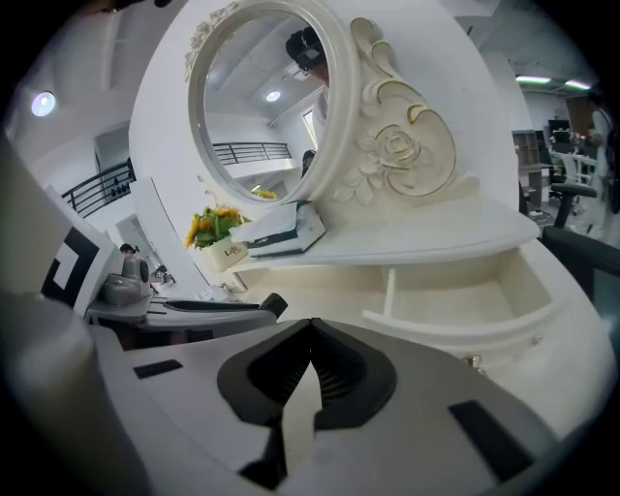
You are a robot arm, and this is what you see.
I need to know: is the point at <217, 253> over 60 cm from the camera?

nope

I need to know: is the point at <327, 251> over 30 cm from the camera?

nope

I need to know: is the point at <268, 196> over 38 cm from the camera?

yep

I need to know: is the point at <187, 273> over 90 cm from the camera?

yep

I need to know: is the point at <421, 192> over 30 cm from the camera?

nope

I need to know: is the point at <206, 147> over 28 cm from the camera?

yep

